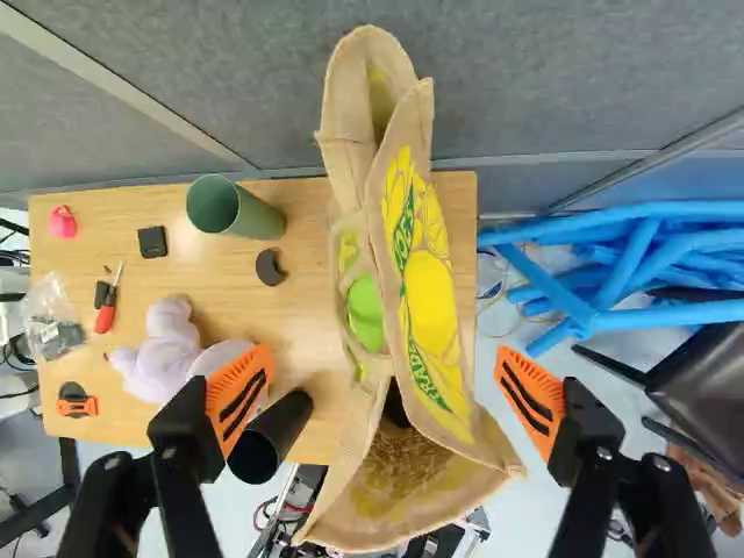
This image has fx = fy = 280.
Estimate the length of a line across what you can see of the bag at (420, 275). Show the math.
Physical span ≈ 39.7 cm
Opposite edges: (407, 538), (431, 82)
Span in pixels = √((431 − 407)² + (538 − 82)²) = 457 px
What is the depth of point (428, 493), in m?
0.271
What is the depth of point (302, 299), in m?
0.583
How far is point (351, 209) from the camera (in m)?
0.282
